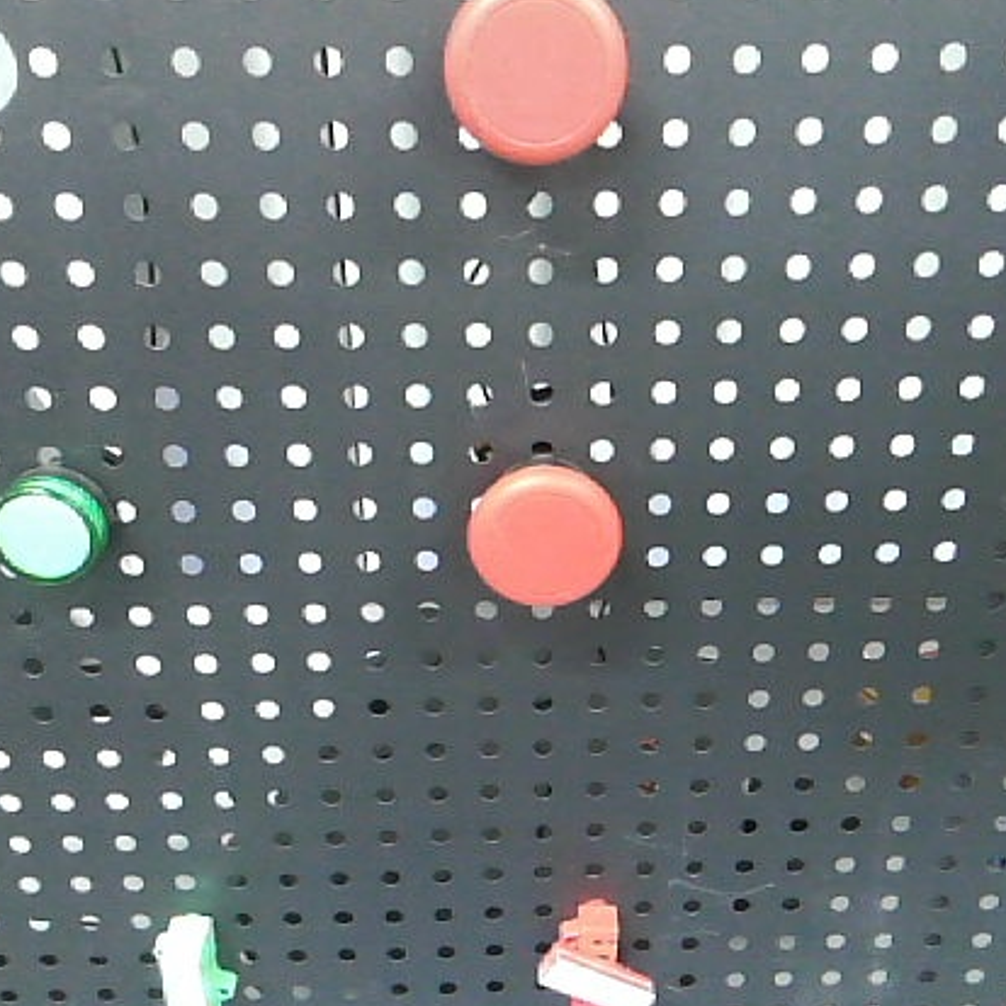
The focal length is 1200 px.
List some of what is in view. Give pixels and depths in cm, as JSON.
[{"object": "green round push button", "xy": [44, 526], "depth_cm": 30.4}, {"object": "black perforated pegboard panel", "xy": [358, 562], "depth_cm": 32.5}, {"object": "red base white knob", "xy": [589, 941], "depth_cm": 37.5}, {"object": "green base white knob", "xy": [190, 939], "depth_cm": 37.2}]
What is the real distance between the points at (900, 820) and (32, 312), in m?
0.286
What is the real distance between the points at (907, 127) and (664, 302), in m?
0.069
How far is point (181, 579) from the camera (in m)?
0.324
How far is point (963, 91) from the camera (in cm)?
27.9
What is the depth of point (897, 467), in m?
0.317
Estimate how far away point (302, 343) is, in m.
0.298
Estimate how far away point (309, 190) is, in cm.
28.2
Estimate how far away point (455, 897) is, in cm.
37.6
